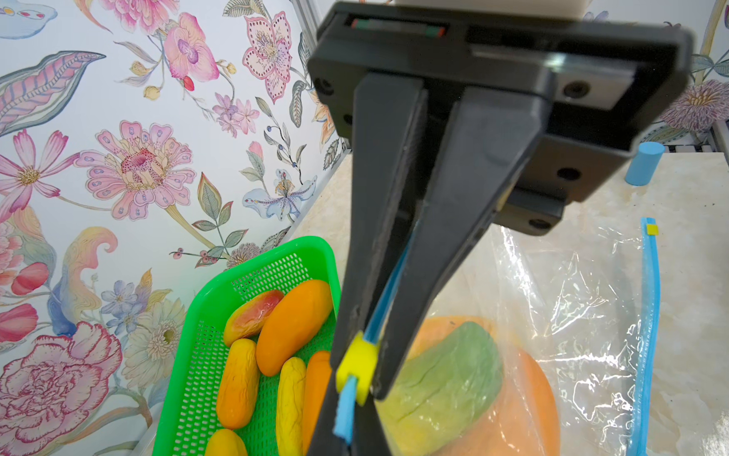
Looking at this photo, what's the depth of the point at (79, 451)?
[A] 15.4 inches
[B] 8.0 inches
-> A
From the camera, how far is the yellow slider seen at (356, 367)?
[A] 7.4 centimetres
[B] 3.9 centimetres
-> A
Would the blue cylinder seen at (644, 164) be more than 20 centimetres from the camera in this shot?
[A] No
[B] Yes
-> B
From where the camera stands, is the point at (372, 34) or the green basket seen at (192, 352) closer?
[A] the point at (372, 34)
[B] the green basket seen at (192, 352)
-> A
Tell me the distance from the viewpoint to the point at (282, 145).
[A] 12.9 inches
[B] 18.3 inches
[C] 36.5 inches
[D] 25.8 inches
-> D
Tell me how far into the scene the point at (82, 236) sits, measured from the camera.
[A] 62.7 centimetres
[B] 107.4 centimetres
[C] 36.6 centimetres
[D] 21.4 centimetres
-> C
